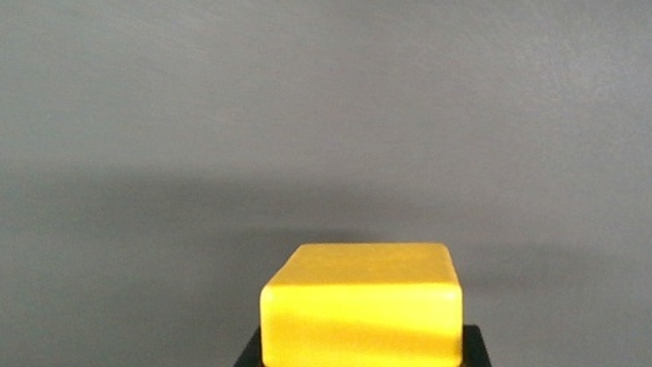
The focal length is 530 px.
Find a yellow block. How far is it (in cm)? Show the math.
Location: (363, 320)
Edge pixels: (263, 357), (460, 357)
Span in the image = 460 - 263 = 197 px
Physical span ≈ 4.9 cm
Distance = focal length × physical span / span in the image = 530 × 4.9 / 197 = 13.2 cm
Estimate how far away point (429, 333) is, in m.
0.129
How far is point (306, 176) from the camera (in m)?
0.265
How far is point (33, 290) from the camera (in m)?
0.276
